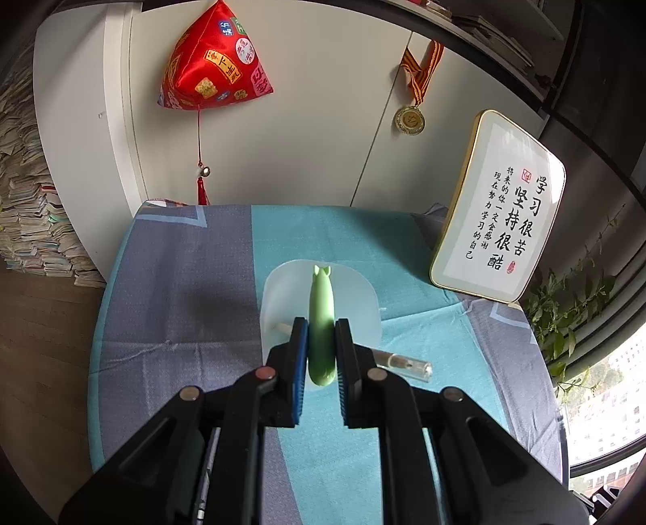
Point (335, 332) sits 4.5 in from the camera.
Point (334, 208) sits 14.0 in from the camera.
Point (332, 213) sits 13.7 in from the camera.
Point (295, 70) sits 13.5 in from the camera.
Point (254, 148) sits 18.0 in from the camera.
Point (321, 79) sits 14.4 in from the camera.
